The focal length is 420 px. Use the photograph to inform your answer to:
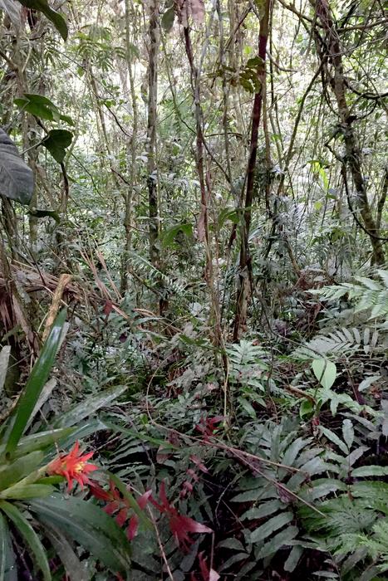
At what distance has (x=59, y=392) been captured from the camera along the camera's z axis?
117cm

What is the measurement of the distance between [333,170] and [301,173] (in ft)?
0.84

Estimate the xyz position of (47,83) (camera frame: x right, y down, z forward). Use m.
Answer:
(-0.74, -1.05, 2.11)

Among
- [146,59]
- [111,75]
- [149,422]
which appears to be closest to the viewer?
[149,422]

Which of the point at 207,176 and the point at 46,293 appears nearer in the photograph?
the point at 207,176

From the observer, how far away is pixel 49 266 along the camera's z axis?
1656 millimetres

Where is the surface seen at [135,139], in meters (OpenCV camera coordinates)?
(-0.30, -0.76, 2.09)

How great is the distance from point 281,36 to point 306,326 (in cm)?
184

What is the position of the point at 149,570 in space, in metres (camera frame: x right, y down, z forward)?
(-0.08, 0.52, 0.77)

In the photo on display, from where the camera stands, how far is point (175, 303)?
174 cm

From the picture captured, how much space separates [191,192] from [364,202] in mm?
1034

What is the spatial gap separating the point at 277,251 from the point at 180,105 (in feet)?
3.96

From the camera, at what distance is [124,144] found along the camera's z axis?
3258mm

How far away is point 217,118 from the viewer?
102 inches

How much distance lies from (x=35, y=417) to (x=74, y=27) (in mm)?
2353

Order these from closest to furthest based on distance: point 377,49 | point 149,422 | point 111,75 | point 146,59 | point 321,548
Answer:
point 321,548 → point 149,422 → point 377,49 → point 146,59 → point 111,75

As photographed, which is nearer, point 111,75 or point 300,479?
point 300,479

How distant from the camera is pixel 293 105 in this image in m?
3.30

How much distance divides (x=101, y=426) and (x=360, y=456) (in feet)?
1.88

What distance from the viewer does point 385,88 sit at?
7.69ft

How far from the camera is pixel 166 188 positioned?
7.11 feet

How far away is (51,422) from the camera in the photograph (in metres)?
0.90

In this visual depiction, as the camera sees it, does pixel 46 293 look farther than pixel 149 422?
Yes
